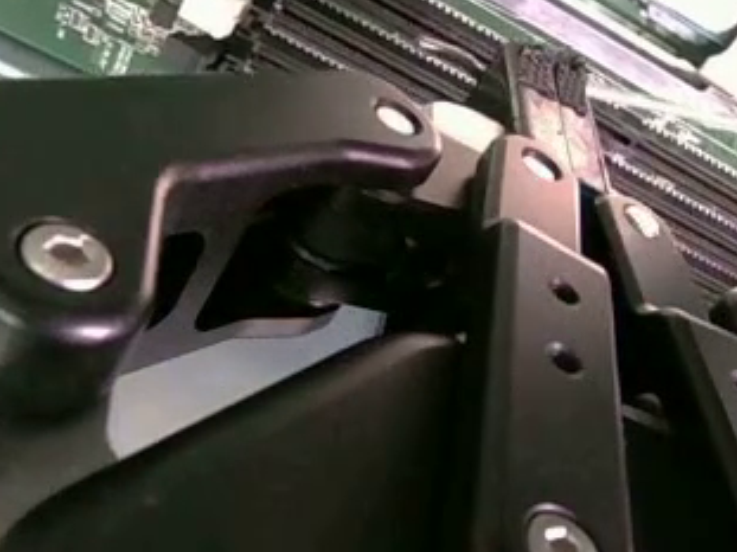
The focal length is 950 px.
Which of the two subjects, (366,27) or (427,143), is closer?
(427,143)

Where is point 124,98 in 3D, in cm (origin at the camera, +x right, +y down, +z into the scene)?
(-2.4, -1.8, 9.6)

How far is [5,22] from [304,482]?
5.48 inches

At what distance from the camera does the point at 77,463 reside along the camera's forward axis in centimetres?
7.6

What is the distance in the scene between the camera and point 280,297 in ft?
0.38

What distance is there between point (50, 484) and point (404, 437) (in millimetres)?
29

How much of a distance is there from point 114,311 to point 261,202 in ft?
0.10

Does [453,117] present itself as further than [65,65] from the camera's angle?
No

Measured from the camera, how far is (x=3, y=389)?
75 mm

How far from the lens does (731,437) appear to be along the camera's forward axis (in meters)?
0.09

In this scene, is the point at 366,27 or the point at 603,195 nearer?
the point at 603,195

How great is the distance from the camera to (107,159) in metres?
0.09

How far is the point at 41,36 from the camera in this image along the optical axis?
0.18 meters

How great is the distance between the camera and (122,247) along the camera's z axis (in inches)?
3.15

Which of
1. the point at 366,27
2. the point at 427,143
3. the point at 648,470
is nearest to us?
the point at 648,470

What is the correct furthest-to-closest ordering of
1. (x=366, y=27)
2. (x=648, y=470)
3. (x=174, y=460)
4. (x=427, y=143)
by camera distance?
(x=366, y=27), (x=427, y=143), (x=648, y=470), (x=174, y=460)

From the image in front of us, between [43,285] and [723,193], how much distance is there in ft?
0.48

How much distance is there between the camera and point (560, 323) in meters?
0.09

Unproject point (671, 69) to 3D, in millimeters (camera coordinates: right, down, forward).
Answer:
(55, -38, 168)

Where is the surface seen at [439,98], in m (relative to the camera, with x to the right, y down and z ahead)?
(0.014, -0.033, 0.177)

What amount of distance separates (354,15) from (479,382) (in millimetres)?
104

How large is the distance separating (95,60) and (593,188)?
0.334 ft

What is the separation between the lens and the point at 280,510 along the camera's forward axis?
0.231 feet
